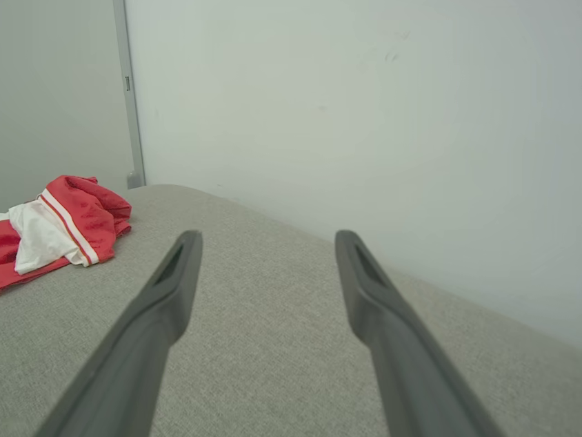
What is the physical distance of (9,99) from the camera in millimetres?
685

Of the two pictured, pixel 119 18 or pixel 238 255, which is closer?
pixel 238 255

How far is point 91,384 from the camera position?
0.189ft

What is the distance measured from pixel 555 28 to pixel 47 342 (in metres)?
0.638

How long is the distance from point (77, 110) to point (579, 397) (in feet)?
3.409

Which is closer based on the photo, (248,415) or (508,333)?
(248,415)

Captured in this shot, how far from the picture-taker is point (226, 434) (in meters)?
0.228

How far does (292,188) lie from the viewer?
0.703 metres

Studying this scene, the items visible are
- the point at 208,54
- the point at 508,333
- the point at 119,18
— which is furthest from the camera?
the point at 119,18

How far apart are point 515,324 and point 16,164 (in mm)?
999

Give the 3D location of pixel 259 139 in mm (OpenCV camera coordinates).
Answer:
(-68, -169, 715)

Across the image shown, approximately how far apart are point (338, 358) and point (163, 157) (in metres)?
0.819

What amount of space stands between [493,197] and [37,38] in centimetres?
94.5

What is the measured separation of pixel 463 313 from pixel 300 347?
0.658 feet

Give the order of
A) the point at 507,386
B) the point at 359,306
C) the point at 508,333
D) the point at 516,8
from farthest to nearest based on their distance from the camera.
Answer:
the point at 516,8, the point at 508,333, the point at 507,386, the point at 359,306

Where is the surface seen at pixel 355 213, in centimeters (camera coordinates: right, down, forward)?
(11.8, -1.0, 63.6)

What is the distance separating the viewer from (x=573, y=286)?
47.6 cm

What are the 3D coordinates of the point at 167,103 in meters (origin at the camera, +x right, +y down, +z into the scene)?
(-0.320, -0.300, 0.852)

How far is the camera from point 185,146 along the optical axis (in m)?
0.869

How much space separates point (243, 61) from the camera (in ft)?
2.213

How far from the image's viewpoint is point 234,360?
0.282 metres

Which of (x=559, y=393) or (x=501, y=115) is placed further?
(x=501, y=115)

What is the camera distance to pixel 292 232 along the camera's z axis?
521mm
